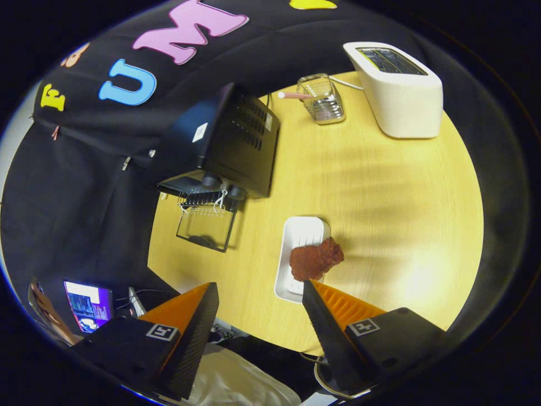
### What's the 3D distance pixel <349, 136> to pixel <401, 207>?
Approximately 7.6 inches.

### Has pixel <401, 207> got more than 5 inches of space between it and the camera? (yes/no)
Yes

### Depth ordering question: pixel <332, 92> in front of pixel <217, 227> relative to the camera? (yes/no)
Yes

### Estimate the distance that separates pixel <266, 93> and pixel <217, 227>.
Straight line: 24.0 inches.

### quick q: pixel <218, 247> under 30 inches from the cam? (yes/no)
Yes

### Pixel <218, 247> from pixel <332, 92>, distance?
Roughly 19.7 inches.

